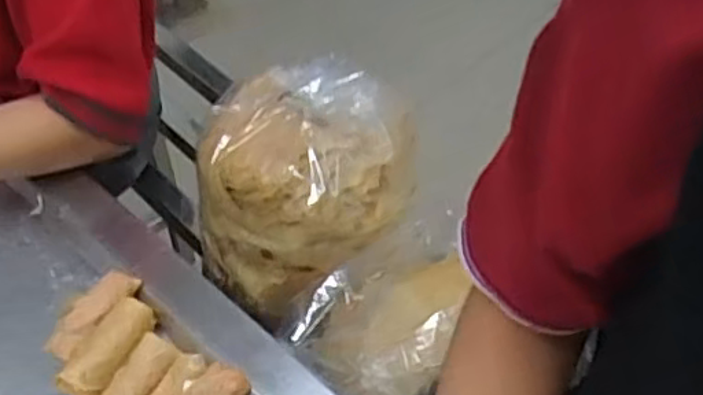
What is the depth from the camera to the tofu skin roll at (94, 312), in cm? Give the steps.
Edges: (48, 351), (129, 274)
Physical span across the view ≈ 8.1 cm
Apparent span = √((129 − 48)² + (351 − 274)²) = 112 px
Focal length ≈ 770 px
Depth = focal length × physical span ÷ apparent span = 770 × 8.1 ÷ 112 = 55.7 cm
